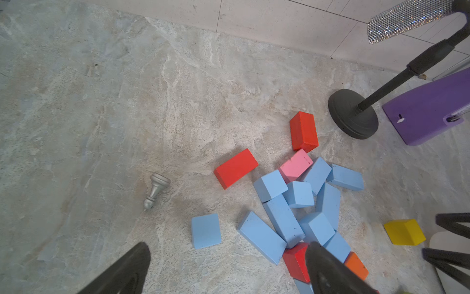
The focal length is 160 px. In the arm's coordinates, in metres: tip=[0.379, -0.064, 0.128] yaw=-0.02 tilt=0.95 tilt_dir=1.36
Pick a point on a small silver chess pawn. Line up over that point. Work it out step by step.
Small silver chess pawn: at (156, 190)
Where the gripper would land: (207, 244)
Error right in the picture ≈ -0.060 m
Error up in the picture ≈ 0.053 m
Picture right, in the arm's axes = (cos(yaw), sin(yaw)) = (cos(-0.02), sin(-0.02)) = (1.000, -0.020)
Picture up, in the arm's axes = (-sin(yaw), cos(yaw)) = (0.020, 1.000)
Move = error right × picture right + error up × picture up = -0.060 × (1.000, -0.020) + 0.053 × (0.020, 1.000) = (-0.059, 0.054) m
New position = tip + move = (0.379, -0.064) + (-0.059, 0.054) = (0.320, -0.010) m
Length of the move = √((-0.059)² + 0.054²) = 0.080 m
Already lined up (within 0.02 m)? 0.080 ≥ 0.02, so no
